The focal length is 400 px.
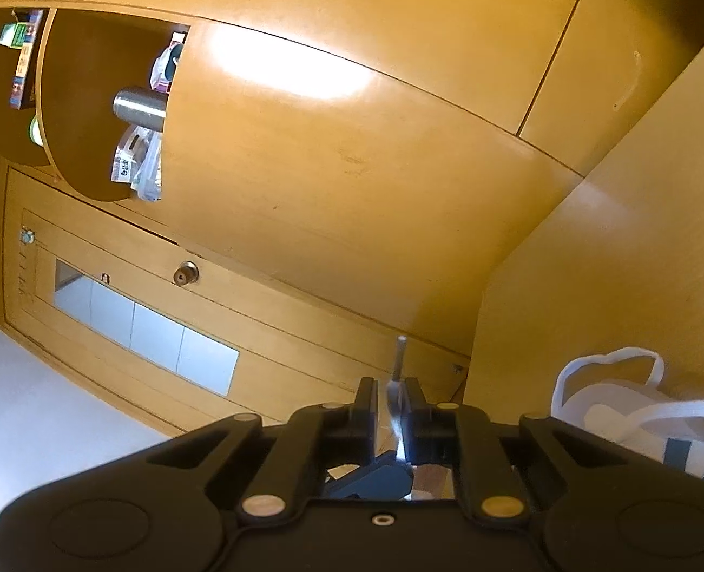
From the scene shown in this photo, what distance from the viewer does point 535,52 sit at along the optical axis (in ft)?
1.434

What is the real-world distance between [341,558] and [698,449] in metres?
0.220

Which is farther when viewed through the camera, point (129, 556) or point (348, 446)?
point (348, 446)

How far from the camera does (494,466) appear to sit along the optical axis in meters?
0.069

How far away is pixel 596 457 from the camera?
0.227 feet

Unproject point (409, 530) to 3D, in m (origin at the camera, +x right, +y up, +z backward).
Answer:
(0.008, -0.037, -0.053)

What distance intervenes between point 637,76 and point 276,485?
64.3cm

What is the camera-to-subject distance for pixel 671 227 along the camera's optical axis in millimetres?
223

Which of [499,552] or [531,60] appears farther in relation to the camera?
[531,60]

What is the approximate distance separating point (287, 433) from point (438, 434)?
4.0 cm

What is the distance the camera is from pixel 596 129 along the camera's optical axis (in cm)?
47.4

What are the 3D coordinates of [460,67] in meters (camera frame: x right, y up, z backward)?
(0.143, 0.304, -0.482)

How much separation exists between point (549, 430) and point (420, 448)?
35 mm

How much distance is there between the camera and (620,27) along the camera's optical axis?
390 millimetres

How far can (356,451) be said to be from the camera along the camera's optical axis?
10.3cm

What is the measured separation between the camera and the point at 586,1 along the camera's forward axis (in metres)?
0.386

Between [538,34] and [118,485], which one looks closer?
[118,485]

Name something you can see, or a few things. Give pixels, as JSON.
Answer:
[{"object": "wooden panel", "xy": [679, 269]}, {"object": "white shoe", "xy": [641, 432]}]
